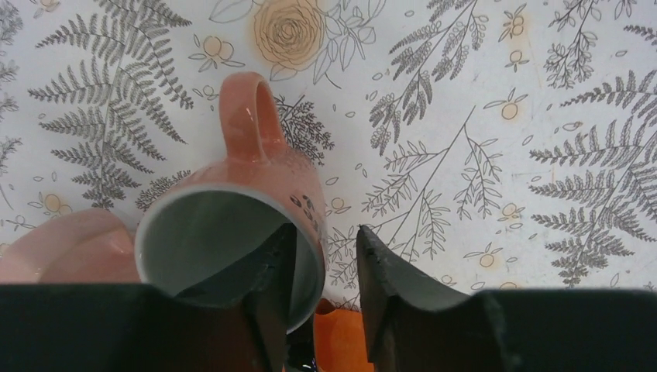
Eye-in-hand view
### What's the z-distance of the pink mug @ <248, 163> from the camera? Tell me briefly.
129 millimeters, roughly.

